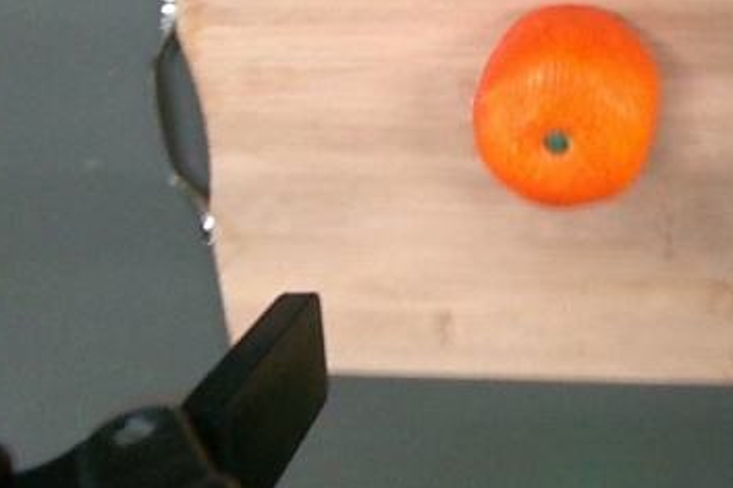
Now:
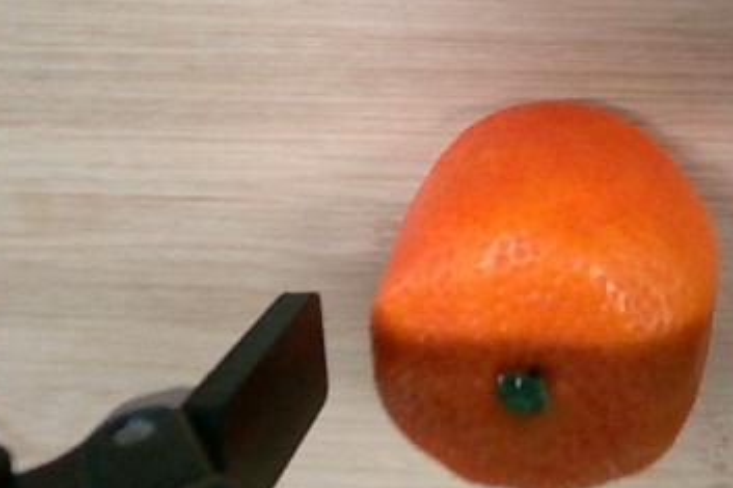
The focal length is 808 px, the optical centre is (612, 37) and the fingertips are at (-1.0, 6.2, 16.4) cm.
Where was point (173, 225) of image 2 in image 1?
[336, 86]
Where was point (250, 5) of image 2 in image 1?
out of view
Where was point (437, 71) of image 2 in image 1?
out of view
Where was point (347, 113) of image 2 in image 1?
[445, 15]
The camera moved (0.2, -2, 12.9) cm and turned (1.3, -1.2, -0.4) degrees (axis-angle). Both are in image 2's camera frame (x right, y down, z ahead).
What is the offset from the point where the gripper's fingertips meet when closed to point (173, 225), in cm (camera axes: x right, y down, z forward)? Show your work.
Match in image 1: (336, 86)
Lens distortion: small
Without the rotation = (336, 86) rotated by (-1.3, 1.2, 0.4) degrees = (354, 102)
Disparity in x = 354 − 173 = 181 px
Pixels from centre = 354 − 612 = -258 px
Depth = (focal length × move right − pixels from centre × move ahead) / disparity = (808 × 0.2 − (-258) × 12.9) / 181 = (161.6 − (-3328.2)) / 181 = 3489.8 / 181 = 19.3 cm
Right of the camera = (x − centre x) × depth / focal length = (173 − 612) × 19.3 / 808 = -10.5 cm
Down from the camera = (y − centre y) × depth / focal length = (225 − 37) × 19.3 / 808 = 4.5 cm
Offset = (right, down, depth) − fingertips = (-10.5, 4.5, 19.3) − (-1.0, 6.2, 16.4) = (-9.5, -1.7, 2.9) cm
Between the fingers? no
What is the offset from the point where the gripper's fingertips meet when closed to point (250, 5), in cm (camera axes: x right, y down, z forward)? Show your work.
Match in image 1: out of view, so can't triangulate
Depth by eye ≈ 17.5 cm
Right of the camera = (x − centre x) × depth / focal length = (250 − 612) × 17.5 / 808 = -7.8 cm
Down from the camera = (y − centre y) × depth / focal length = (5 − 37) × 17.5 / 808 = -0.7 cm
Offset = (right, down, depth) − fingertips = (-7.8, -0.7, 17.5) − (-1.0, 6.2, 16.4) = (-6.8, -6.9, 1.1) cm
Between the fingers? no
